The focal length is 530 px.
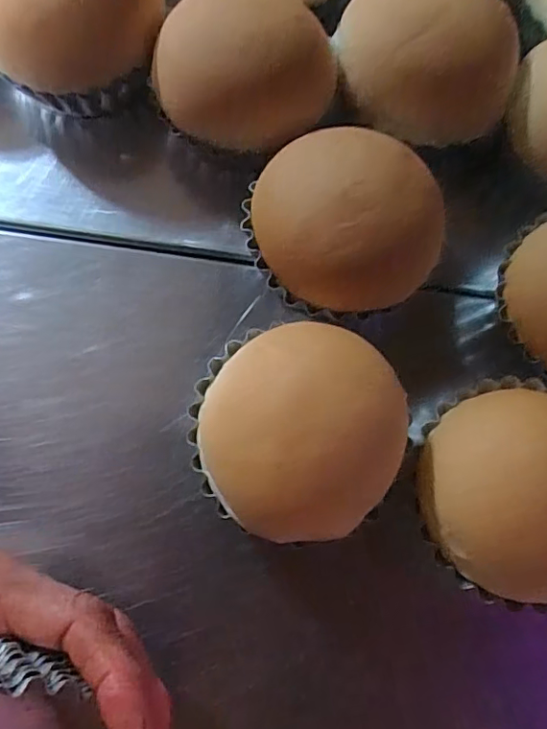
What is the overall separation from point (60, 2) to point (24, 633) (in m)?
0.273

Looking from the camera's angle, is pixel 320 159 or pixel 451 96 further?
pixel 451 96

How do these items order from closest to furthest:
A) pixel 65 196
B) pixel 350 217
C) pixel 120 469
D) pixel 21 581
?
pixel 21 581 → pixel 350 217 → pixel 120 469 → pixel 65 196

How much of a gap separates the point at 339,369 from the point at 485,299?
0.435ft

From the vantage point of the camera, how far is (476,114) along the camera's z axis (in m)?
0.284

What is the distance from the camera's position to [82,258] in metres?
0.291

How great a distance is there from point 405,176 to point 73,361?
0.611 feet

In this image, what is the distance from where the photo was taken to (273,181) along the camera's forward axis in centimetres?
25.4

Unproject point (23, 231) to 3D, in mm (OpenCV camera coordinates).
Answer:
(-137, -73, 291)

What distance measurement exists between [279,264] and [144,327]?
3.33 inches

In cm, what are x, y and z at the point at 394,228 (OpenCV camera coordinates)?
(5.3, -5.9, 23.3)

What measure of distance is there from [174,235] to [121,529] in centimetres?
15.6

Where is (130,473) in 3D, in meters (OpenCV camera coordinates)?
(-0.072, 0.054, 0.266)

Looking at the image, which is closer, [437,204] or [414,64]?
[437,204]

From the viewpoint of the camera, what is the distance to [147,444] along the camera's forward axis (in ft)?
0.886

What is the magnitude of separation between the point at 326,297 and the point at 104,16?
0.170 meters

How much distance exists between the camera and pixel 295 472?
20.8cm

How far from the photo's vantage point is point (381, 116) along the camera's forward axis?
0.285 m

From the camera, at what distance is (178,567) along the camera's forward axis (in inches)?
10.05

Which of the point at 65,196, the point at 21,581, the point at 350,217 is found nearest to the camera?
the point at 21,581

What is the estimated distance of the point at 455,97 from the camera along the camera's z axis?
0.921ft

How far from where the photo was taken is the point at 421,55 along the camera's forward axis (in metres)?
0.266

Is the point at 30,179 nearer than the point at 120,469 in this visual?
No
